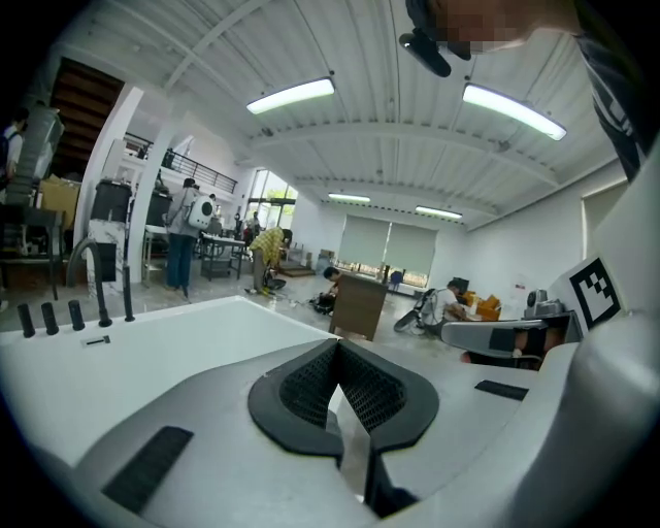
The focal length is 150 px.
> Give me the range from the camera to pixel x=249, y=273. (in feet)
11.4
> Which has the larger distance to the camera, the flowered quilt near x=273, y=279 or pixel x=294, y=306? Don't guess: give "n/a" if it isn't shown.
n/a
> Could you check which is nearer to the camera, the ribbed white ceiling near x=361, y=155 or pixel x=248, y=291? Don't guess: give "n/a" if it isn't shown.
pixel x=248, y=291
